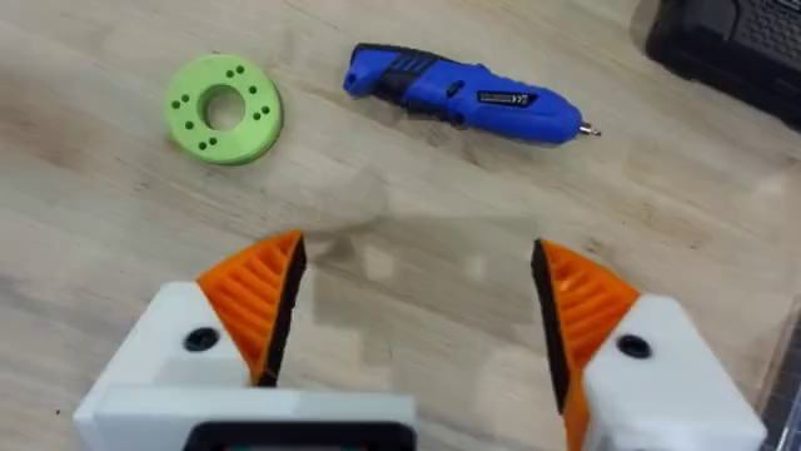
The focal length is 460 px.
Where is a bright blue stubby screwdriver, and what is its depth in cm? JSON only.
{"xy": [443, 88], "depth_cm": 37.2}
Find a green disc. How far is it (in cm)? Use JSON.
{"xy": [218, 73], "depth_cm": 36.7}
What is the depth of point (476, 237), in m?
0.411
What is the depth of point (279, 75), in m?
0.393
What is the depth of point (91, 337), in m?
0.367
